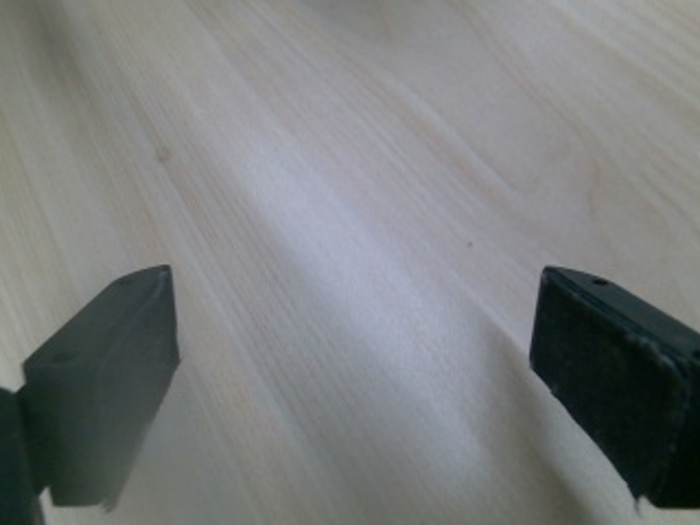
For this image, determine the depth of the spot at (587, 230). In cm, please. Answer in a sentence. The spot at (587, 230) sits 13.4 cm from the camera.
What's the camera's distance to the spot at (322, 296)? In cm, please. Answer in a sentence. The z-distance from the camera to the spot at (322, 296) is 13.1 cm.
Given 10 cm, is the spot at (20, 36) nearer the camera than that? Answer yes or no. no
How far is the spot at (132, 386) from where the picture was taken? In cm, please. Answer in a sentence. The depth of the spot at (132, 386) is 7.4 cm.
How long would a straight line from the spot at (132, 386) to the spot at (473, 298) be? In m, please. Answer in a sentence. A string stretched from the spot at (132, 386) to the spot at (473, 298) would measure 0.087 m.
